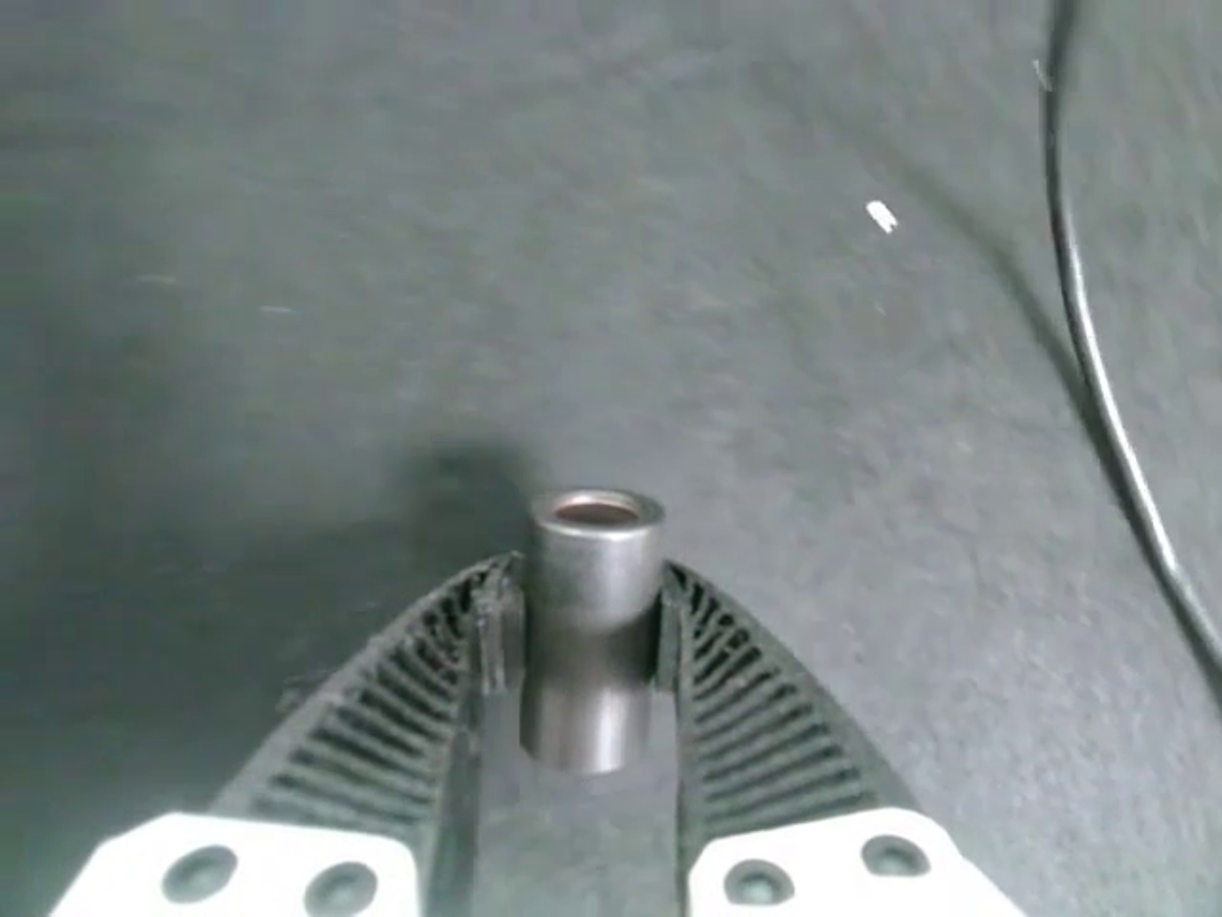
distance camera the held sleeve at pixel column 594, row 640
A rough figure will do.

Its depth is about 5 inches.

